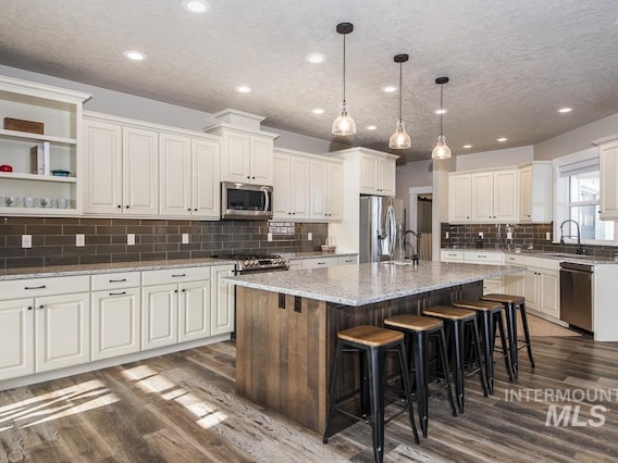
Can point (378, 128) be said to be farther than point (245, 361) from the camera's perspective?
Yes

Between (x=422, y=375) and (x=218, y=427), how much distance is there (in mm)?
1285

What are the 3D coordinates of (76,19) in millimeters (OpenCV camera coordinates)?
(-1566, -1434, 2744)

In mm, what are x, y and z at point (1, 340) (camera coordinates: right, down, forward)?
(-2249, 800, 2975)

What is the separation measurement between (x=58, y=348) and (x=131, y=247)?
130 cm

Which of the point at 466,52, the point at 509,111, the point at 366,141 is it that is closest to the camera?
the point at 466,52

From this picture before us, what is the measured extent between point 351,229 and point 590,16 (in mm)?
3846

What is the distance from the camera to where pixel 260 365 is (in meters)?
2.81

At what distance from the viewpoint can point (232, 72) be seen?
3680 mm

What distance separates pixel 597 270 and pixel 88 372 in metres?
5.24

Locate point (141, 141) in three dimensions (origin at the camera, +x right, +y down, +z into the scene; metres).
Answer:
(-1.66, -0.89, 4.06)

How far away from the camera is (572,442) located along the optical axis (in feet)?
7.66

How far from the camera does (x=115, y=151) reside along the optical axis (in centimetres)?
388

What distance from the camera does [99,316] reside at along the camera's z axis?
11.3 ft

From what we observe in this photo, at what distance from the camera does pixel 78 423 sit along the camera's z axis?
2.56 m

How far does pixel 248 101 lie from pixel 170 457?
11.6ft

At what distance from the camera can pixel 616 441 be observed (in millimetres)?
2359

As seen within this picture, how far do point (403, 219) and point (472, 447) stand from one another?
4.60 meters

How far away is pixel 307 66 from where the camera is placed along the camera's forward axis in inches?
141

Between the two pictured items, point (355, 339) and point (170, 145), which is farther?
point (170, 145)

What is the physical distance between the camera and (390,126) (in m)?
5.56

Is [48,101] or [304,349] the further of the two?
[48,101]

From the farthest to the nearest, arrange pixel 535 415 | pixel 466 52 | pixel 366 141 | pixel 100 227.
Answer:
pixel 366 141, pixel 100 227, pixel 466 52, pixel 535 415
